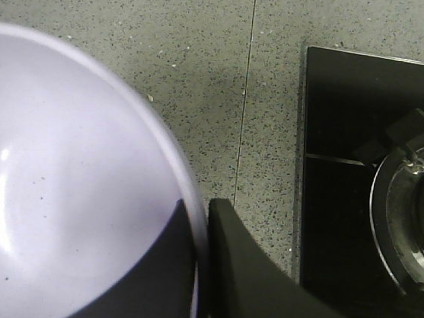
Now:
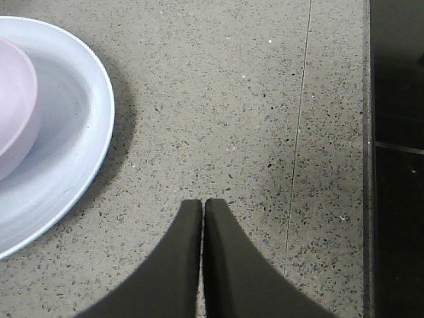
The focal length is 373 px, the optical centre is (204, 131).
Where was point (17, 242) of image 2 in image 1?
out of view
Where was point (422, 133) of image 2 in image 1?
[347, 276]
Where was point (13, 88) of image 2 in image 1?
out of view
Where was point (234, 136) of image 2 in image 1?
hidden
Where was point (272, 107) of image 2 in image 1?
hidden
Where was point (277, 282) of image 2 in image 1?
on the gripper
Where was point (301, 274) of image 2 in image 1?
out of view
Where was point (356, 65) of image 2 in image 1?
[288, 188]
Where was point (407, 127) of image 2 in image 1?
[333, 271]
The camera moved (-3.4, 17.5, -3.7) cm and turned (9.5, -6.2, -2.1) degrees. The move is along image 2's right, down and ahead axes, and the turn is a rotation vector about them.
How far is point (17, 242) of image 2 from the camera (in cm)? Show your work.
Same point in image 1: out of view, so can't triangulate
Depth by eye ≈ 24.5 cm
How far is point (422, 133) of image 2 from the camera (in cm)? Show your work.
Same point in image 1: (347, 276)
Lens distortion: small
Corrected for the turn = (347, 276) rotated by (-9.5, 6.2, 2.1) degrees = (403, 370)
Shift in y = 370 - 133 = 237 px
Pixels from centre = 370 - 131 = 239 px
Depth = (focal length × move down - pixels from centre × move ahead) / shift = (373 × 17.5 - 239 × (-3.7)) / 237 = (6527.5 - (-884.3)) / 237 = 7411.8 / 237 = 31.3 cm
